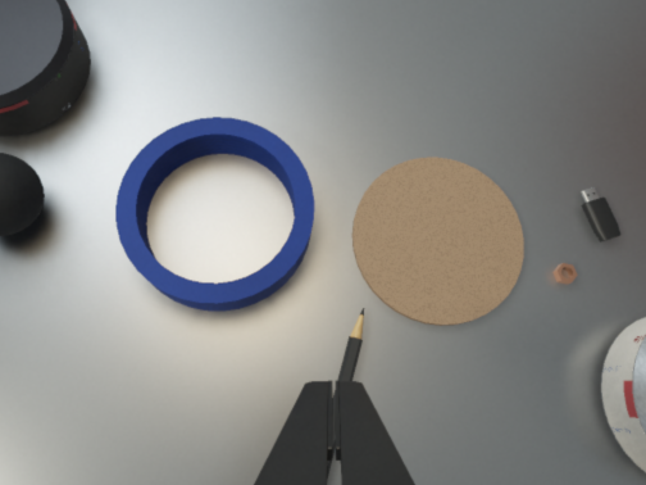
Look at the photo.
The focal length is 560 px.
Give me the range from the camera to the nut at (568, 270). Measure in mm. Depth: 299mm.
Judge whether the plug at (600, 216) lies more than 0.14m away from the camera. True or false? True
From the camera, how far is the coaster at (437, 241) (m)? Close to 0.296m.
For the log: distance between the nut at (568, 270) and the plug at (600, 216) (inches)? My estimate is 1.4in.
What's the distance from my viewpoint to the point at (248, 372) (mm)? Roughly 275mm.
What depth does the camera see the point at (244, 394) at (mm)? The depth is 272mm.
